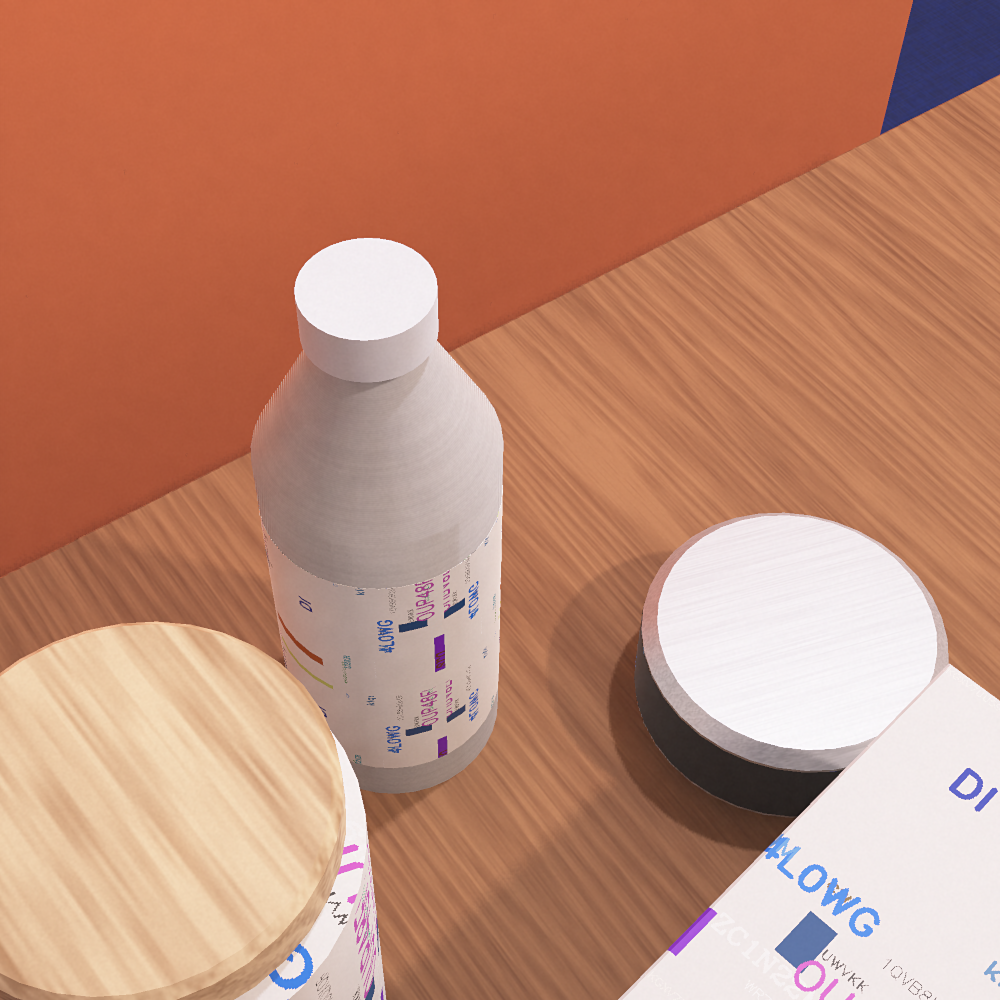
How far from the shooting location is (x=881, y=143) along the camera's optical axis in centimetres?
63.8

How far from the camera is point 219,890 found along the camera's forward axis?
0.297 meters

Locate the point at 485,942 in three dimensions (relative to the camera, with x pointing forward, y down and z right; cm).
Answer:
(44.3, 11.7, -0.4)

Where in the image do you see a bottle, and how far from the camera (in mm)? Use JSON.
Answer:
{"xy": [384, 520], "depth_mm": 372}

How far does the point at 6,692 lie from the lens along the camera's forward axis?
0.321 metres

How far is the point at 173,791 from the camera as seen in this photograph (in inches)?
12.14

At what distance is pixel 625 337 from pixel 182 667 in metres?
0.286

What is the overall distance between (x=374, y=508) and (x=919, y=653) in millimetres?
172

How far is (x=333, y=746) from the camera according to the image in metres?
0.316

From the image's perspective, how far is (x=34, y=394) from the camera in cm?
70.6

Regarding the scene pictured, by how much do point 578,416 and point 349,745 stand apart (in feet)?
0.506

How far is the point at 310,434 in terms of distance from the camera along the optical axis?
36.8 cm

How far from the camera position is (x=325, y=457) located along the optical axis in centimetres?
36.7

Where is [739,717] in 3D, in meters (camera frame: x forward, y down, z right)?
(0.445, 0.058, 0.064)

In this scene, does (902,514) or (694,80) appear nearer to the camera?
(902,514)

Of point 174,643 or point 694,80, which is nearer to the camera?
point 174,643

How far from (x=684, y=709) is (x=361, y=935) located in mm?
143

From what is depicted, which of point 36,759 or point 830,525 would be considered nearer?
point 36,759
